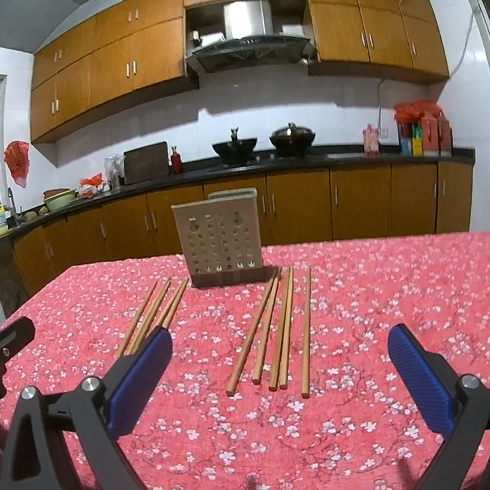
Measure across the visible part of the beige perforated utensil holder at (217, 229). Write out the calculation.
Physical span ≈ 12.8 cm
Edges: (181, 243), (259, 233)
Span in the image = √((259 − 181)² + (243 − 233)²) = 79 px
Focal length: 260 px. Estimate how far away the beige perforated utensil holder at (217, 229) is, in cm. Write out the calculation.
Depth = focal length × physical span ÷ span in the image = 260 × 12.8 ÷ 79 = 42.1 cm
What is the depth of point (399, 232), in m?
1.661
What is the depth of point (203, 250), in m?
0.406
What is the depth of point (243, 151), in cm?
160.6
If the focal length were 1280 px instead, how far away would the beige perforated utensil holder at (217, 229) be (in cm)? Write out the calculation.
Depth = focal length × physical span ÷ span in the image = 1280 × 12.8 ÷ 79 = 207.4 cm
